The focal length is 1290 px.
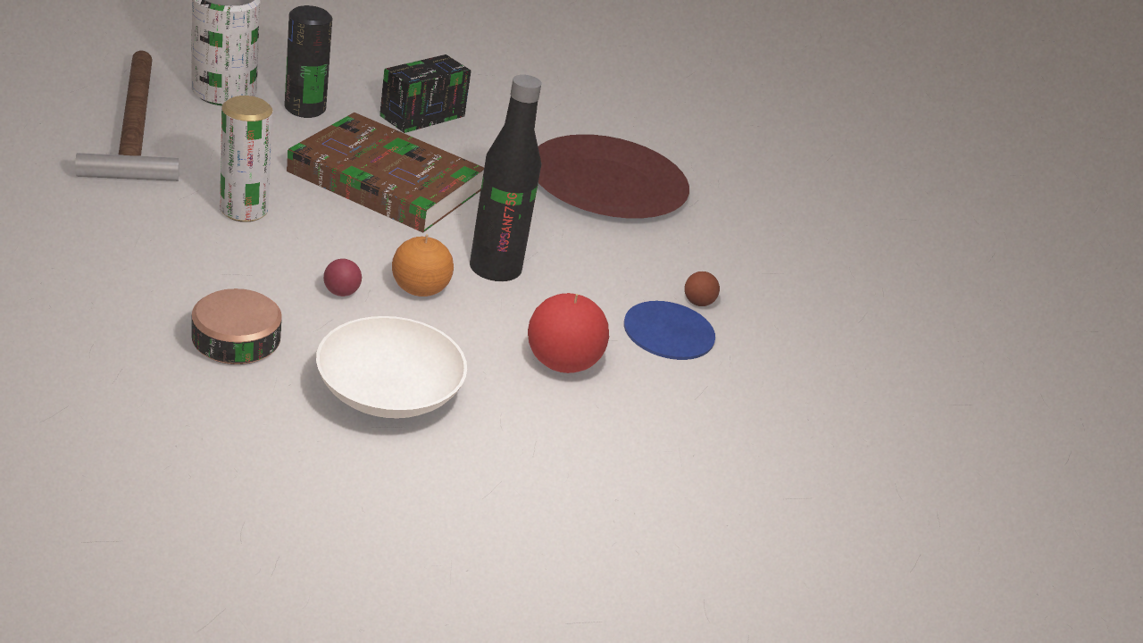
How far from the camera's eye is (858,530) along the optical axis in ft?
3.959

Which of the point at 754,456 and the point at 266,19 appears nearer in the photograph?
the point at 754,456

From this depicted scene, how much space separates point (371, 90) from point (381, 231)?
353 millimetres

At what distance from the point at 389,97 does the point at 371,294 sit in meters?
0.394

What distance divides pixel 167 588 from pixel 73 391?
10.09 inches

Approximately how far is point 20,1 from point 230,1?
1.369ft

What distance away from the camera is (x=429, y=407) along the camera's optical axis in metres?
1.192

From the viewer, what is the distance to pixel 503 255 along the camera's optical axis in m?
1.416

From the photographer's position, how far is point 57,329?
4.063 feet

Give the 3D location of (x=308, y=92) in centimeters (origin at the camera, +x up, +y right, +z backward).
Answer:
(29.0, -33.4, -163.5)

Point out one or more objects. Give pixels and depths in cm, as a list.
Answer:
- book [386, 171]: 152.6 cm
- can [307, 61]: 160.9 cm

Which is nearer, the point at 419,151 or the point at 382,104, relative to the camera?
the point at 419,151

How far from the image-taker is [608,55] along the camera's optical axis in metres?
1.984

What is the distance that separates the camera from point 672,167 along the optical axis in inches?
66.68

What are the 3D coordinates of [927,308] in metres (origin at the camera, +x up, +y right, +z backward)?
(0.016, 0.427, -1.549)

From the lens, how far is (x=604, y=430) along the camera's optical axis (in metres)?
1.261

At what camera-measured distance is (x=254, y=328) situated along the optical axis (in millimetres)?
1237

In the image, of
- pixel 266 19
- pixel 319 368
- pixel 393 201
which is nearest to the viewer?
pixel 319 368
